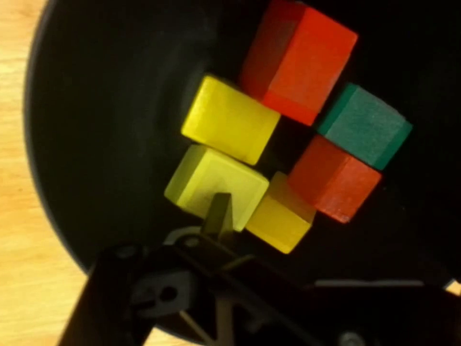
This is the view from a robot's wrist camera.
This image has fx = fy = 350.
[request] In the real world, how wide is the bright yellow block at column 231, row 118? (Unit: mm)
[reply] 36
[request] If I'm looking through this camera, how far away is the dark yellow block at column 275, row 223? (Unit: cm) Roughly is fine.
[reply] 16
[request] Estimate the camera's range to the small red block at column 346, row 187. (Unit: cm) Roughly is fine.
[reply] 15
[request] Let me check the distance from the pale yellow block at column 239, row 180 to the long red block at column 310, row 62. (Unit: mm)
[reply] 56
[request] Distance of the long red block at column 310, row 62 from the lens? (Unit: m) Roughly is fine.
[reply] 0.13
